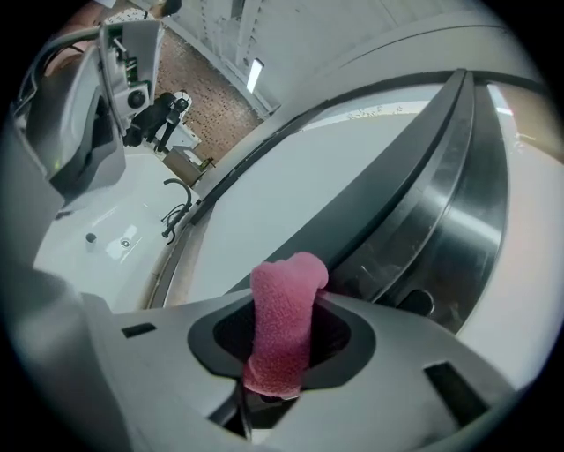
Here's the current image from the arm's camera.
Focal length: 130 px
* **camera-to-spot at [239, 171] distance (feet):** 5
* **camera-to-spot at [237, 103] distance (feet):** 8
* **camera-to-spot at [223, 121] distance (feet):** 9
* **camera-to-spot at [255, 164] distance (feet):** 4
